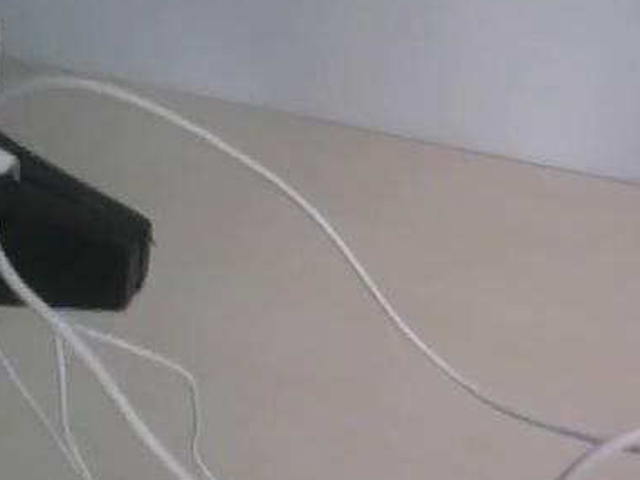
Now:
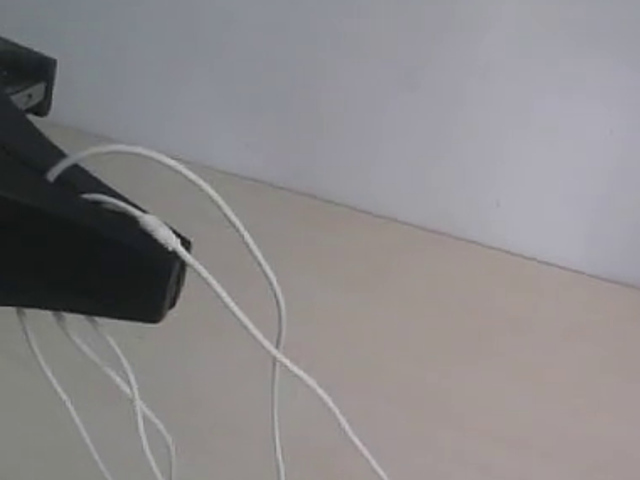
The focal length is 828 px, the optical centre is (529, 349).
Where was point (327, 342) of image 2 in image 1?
[334, 270]
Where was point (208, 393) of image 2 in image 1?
[213, 330]
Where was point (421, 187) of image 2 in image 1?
[421, 97]
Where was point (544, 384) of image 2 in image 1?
[564, 298]
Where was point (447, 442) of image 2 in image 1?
[465, 365]
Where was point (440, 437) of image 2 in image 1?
[458, 360]
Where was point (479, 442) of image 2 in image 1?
[499, 363]
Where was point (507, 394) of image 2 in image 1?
[526, 312]
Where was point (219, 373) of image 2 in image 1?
[224, 309]
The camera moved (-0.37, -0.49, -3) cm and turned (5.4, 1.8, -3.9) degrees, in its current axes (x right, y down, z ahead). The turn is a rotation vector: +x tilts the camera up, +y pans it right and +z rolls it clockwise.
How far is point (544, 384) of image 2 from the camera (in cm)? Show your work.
Match in image 1: (564, 298)
Lens distortion: small
Corrected for the turn = (564, 298) rotated by (-5.4, -1.8, 3.9) degrees = (539, 378)
Shift in y = 378 - 384 = -6 px, too small to triangulate
Depth by eye ≈ 55.8 cm
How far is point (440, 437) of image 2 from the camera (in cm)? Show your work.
Match in image 1: (458, 360)
Lens distortion: small
Corrected for the turn = (458, 360) rotated by (-5.4, -1.8, 3.9) degrees = (428, 433)
Shift in x = 428 - 440 = -12 px
Pixels from centre = 428 - 529 = -101 px
Depth = (focal length · move right - pixels from centre · move ahead) / shift = (828 · (-0.37) - (-101) · (-3)) / (-12) = (-306.36 - 303) / (-12) = -609.36 / (-12) = 50.8 cm
